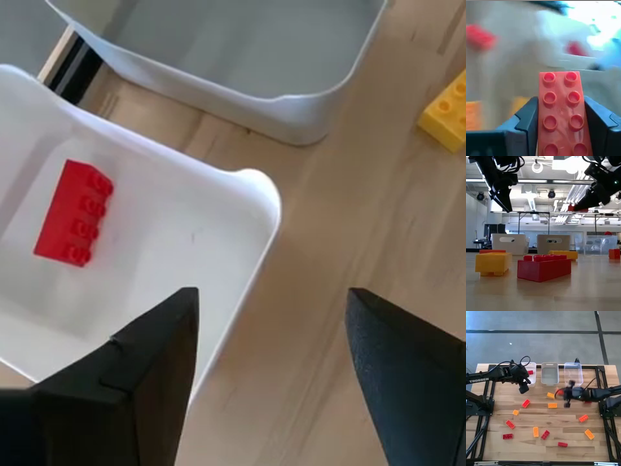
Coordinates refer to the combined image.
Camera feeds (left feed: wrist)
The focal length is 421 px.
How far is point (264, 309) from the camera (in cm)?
26.7
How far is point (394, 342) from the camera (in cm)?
8.1
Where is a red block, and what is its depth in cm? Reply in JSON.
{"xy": [74, 212], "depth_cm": 26.2}
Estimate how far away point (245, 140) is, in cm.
29.2
